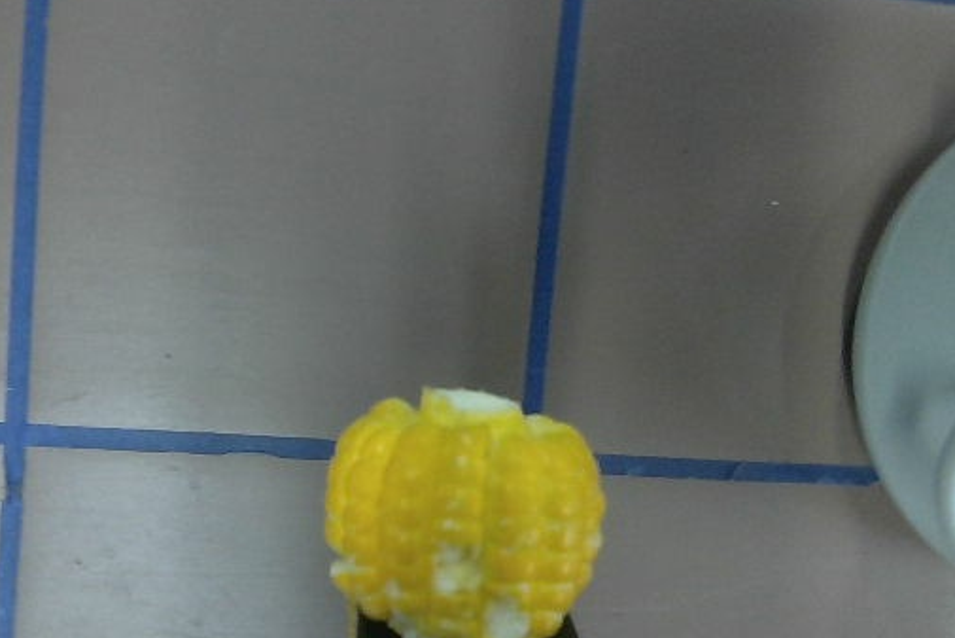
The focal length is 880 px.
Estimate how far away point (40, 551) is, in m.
0.405
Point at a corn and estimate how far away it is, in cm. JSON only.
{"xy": [464, 500], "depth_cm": 14.1}
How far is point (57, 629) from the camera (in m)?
0.409
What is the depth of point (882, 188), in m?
0.429
